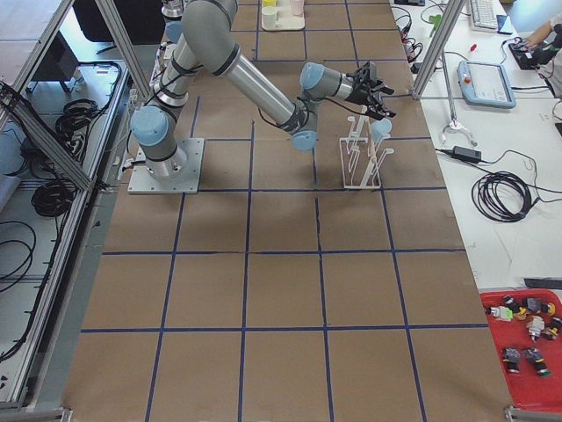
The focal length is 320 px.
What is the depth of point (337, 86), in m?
0.97
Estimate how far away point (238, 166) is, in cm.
123.6
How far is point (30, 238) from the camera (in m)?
1.80
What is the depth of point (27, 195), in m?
1.94
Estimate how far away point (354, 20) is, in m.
1.70
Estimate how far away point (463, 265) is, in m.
1.03
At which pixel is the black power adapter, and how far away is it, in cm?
(464, 152), 132.8 cm
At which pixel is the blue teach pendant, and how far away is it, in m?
(480, 83), 1.520 m
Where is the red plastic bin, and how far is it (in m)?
(529, 389), 0.921 m
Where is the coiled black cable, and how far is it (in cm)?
(501, 197), 123.2 cm
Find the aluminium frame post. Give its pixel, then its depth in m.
(450, 18), 1.102 m
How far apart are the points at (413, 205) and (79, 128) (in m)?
2.18
